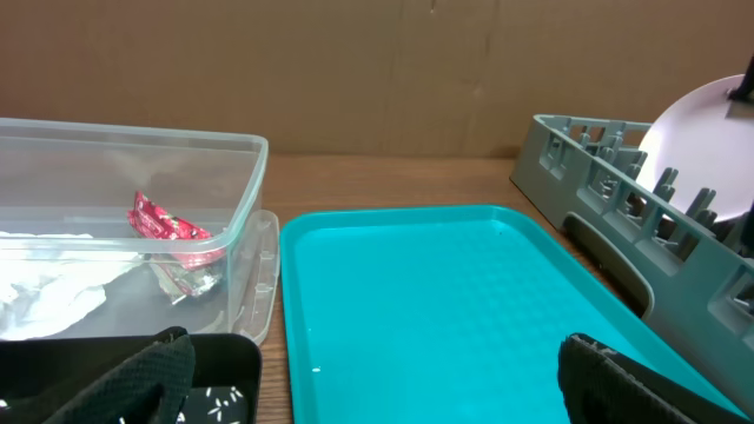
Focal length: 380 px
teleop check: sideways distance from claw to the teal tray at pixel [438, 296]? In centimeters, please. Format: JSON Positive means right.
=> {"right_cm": 6}
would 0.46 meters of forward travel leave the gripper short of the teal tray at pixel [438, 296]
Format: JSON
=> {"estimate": false}
